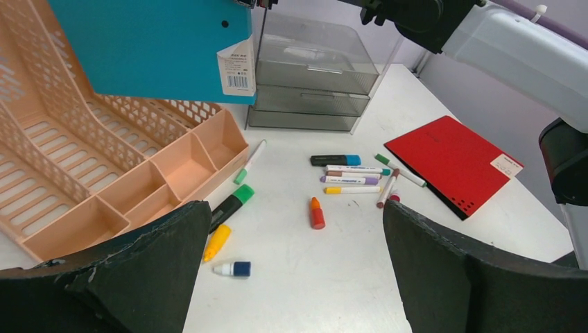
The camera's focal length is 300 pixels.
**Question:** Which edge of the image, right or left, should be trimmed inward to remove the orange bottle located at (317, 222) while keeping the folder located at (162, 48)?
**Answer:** right

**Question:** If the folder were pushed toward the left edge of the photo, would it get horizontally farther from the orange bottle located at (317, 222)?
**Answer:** yes

